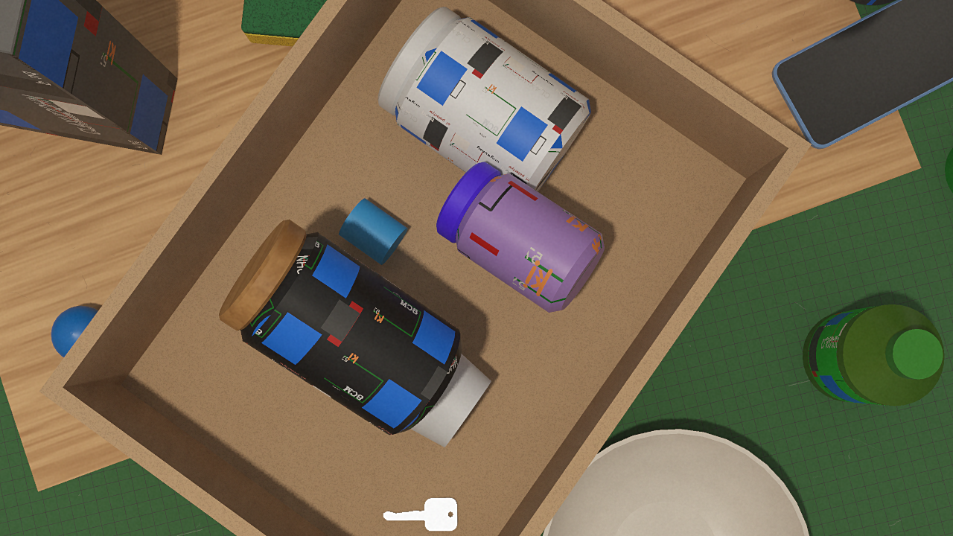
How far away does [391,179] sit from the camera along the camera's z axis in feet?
2.79

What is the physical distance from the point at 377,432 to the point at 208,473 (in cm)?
12.6

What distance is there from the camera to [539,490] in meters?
0.77

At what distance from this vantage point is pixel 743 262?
84.9cm

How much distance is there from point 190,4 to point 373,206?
0.680ft

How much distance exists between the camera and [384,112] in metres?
0.86

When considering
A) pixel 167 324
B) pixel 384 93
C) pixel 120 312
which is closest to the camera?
pixel 120 312

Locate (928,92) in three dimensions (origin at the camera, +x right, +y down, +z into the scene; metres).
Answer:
(0.325, -0.126, 0.851)

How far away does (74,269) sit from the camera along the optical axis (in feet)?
2.79

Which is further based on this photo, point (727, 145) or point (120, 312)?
point (727, 145)

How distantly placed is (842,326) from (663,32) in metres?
0.25

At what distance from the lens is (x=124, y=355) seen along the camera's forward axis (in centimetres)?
80.1

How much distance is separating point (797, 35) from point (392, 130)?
30.3cm

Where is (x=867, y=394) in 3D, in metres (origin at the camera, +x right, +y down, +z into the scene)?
(0.246, 0.080, 0.745)

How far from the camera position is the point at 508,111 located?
2.512 feet

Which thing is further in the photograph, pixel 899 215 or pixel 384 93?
pixel 899 215

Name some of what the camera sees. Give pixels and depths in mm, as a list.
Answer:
- cylinder [372,231]: 816 mm
- bottle [874,356]: 730 mm

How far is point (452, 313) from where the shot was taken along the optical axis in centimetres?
84.3
